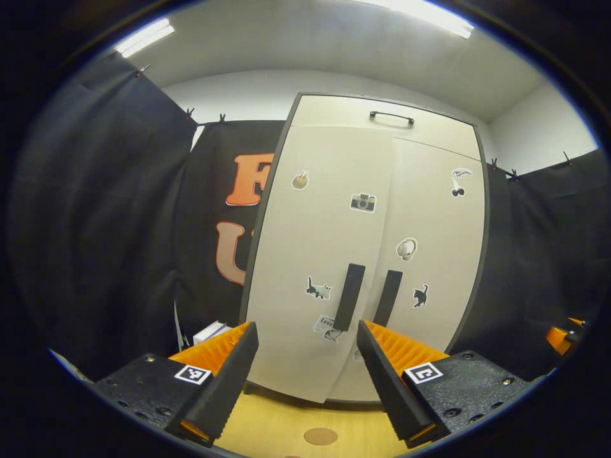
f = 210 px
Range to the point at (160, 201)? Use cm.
~80.4 cm
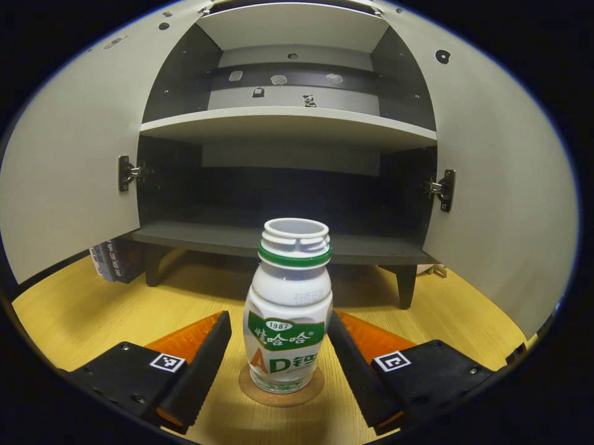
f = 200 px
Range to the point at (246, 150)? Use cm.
~45.6 cm
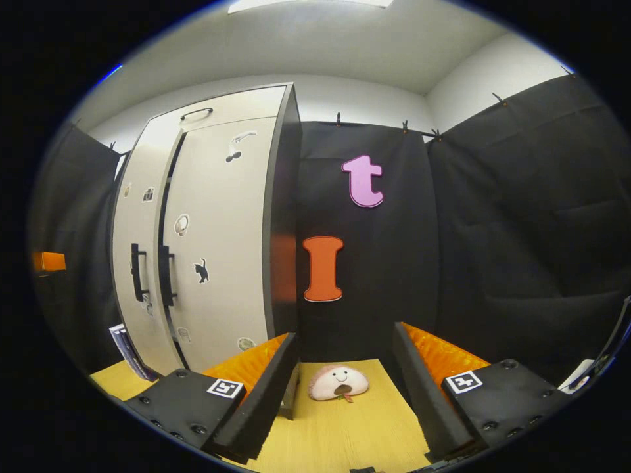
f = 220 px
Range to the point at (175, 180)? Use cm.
~40.3 cm
